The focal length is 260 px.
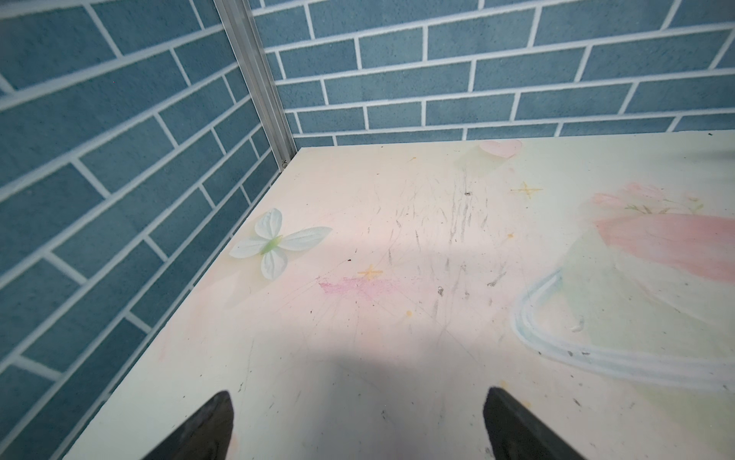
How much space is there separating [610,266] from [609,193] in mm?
100

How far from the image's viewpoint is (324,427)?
162 millimetres

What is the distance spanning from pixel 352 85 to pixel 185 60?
8.71 inches

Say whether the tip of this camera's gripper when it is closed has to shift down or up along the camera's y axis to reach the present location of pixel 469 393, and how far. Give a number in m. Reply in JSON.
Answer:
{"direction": "down", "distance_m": 0.033}

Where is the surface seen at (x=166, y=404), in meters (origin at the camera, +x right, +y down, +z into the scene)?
(-0.144, 0.107, 0.194)

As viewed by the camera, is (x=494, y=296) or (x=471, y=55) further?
(x=471, y=55)

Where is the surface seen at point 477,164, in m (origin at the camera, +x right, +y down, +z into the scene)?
(0.155, -0.104, 0.332)

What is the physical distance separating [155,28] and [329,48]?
20.5 centimetres

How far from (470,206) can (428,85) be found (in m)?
0.20

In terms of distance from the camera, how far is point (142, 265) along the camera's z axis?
0.973 ft

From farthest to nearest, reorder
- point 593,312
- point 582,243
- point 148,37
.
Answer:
point 148,37 → point 582,243 → point 593,312

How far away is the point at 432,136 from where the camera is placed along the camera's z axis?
0.42 meters

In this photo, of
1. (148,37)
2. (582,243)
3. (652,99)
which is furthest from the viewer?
(652,99)

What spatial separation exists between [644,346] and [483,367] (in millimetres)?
103

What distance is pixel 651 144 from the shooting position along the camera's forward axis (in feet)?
0.99

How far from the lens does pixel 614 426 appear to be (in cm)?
14.2

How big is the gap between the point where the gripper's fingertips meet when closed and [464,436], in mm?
96

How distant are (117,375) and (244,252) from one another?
17.9 centimetres

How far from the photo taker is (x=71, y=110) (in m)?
0.23

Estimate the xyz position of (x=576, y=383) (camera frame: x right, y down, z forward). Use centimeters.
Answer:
(13.5, 7.5, 15.8)

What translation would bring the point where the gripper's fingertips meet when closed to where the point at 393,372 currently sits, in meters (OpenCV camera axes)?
(0.026, 0.027, 0.084)

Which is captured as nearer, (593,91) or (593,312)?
(593,312)

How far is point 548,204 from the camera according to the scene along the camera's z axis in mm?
266

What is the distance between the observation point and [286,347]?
20.6cm

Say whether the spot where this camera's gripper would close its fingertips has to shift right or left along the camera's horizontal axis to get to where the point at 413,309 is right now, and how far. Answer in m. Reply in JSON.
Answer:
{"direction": "right", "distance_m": 0.046}

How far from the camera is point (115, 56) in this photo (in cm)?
26.0

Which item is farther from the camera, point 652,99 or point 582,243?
point 652,99
